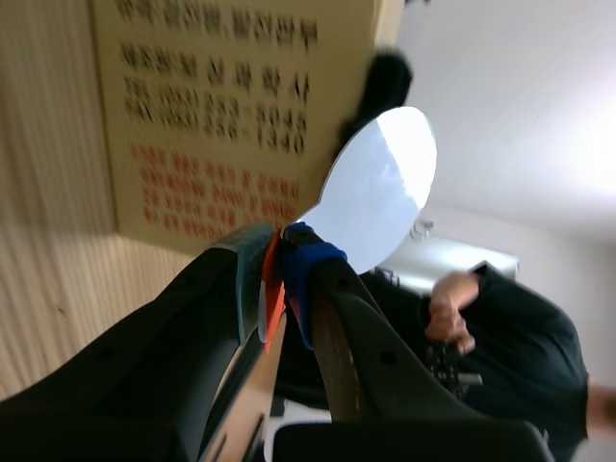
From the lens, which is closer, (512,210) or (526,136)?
(526,136)

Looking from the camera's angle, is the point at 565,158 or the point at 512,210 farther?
the point at 512,210

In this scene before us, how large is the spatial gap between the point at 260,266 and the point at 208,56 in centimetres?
7.4

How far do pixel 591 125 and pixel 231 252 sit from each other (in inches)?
67.29

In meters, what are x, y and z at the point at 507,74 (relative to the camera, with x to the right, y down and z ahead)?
(0.666, -0.532, 1.281)

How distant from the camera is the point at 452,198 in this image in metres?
2.453

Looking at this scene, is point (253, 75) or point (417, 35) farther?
point (417, 35)

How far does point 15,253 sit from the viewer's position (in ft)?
0.454

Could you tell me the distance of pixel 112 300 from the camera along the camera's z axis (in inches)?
7.77

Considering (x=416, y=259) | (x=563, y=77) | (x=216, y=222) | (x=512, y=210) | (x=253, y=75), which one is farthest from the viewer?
(x=416, y=259)

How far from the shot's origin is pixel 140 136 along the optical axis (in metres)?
0.147

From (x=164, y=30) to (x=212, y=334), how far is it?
0.104 metres

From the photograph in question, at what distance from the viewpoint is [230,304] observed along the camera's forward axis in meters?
0.091

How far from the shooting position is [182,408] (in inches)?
2.73

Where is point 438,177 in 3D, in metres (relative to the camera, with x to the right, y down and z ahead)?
(0.732, -0.304, 2.216)

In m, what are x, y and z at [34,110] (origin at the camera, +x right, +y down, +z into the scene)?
(-0.099, -0.042, 0.131)

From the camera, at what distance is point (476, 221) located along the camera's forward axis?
2550 mm

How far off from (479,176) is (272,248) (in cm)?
215.5

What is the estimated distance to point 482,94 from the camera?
1418 mm

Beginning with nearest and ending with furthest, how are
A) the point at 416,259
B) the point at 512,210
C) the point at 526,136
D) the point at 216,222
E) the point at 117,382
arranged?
the point at 117,382 < the point at 216,222 < the point at 526,136 < the point at 512,210 < the point at 416,259

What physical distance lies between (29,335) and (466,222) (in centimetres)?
267.7

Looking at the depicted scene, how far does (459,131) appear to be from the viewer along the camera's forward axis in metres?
1.699

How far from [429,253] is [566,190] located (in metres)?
0.979
